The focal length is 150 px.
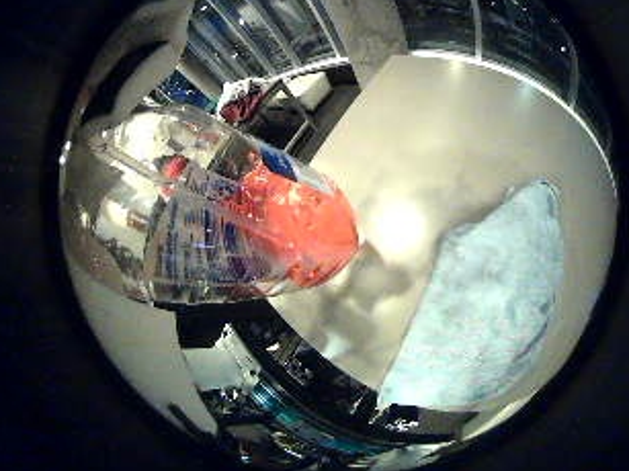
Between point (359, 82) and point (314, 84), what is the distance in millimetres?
510

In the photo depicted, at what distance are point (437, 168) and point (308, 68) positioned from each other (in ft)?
8.576

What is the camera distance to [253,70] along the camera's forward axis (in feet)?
7.696

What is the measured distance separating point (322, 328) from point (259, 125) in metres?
2.833

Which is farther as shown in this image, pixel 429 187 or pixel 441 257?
pixel 429 187

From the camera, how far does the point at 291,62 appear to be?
165.7cm

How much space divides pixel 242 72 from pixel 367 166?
4.911 m

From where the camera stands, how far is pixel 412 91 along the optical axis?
0.251 metres

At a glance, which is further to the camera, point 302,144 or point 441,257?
point 302,144

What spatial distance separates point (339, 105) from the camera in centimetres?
129.3

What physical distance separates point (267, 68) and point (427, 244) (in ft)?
13.481

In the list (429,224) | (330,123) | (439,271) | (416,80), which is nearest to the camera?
(439,271)

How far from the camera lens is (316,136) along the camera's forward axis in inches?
52.13

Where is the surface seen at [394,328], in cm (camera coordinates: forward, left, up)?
(21.0, -11.6, -15.4)

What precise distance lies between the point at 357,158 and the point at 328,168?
73 millimetres

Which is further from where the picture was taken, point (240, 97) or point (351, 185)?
point (240, 97)

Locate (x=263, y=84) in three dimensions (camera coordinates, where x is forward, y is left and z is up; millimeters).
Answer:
(955, 543, 1308)

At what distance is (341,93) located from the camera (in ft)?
4.420

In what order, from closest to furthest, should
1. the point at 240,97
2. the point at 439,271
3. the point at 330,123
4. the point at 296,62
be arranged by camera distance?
the point at 439,271, the point at 240,97, the point at 330,123, the point at 296,62

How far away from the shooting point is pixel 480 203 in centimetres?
16.1

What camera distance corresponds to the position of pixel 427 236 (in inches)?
8.26

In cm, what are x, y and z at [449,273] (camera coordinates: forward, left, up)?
(17.2, -18.8, -6.7)

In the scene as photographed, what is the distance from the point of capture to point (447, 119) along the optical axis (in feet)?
0.652
